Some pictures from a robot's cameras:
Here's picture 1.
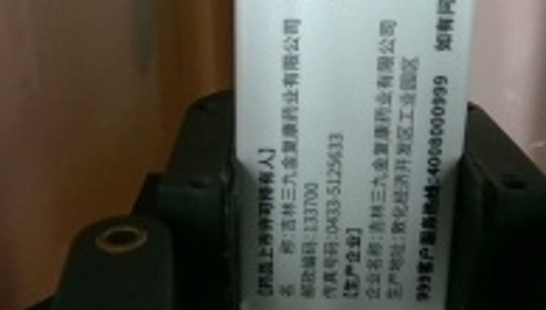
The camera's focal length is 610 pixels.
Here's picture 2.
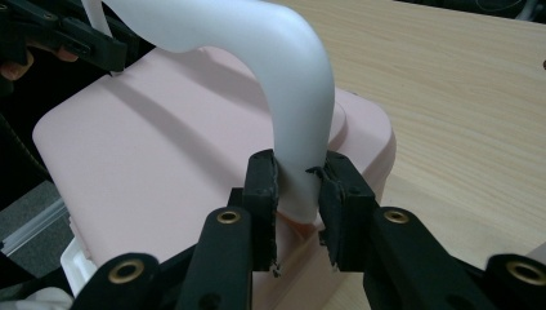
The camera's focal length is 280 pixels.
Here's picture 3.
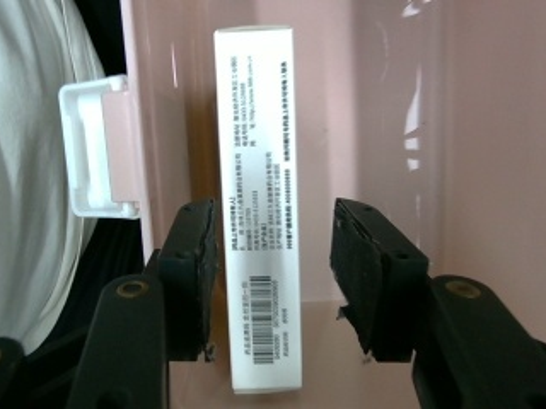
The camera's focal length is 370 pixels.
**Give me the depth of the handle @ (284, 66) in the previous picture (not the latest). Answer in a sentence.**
Seen from the camera, the handle @ (284, 66) in the previous picture (not the latest) lies at a depth of 3.1 inches.

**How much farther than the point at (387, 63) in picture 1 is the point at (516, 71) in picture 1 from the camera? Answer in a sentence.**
Along the depth axis, the point at (516, 71) in picture 1 lies beyond the point at (387, 63) in picture 1 by 4.2 inches.

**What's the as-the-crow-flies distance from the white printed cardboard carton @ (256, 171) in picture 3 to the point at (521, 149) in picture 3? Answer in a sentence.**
The vector from the white printed cardboard carton @ (256, 171) in picture 3 to the point at (521, 149) in picture 3 has a length of 5.0 inches.

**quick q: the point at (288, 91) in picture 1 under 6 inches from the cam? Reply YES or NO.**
YES

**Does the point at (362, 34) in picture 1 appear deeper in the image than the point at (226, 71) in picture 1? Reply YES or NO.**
NO

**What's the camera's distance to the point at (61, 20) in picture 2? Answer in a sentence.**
The point at (61, 20) in picture 2 appears at a camera distance of 7.7 inches.

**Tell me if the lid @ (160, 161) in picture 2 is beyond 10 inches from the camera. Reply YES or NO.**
NO

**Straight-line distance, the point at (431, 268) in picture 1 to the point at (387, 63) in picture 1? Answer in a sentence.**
The estimated distance from the point at (387, 63) in picture 1 to the point at (431, 268) in picture 1 is 1.0 inches.

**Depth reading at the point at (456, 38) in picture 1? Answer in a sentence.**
In camera coordinates, the point at (456, 38) in picture 1 has a depth of 2.5 inches.

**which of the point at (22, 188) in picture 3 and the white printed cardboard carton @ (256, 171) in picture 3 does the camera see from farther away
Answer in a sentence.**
For the point at (22, 188) in picture 3 versus the white printed cardboard carton @ (256, 171) in picture 3, the deeper object is the point at (22, 188) in picture 3.

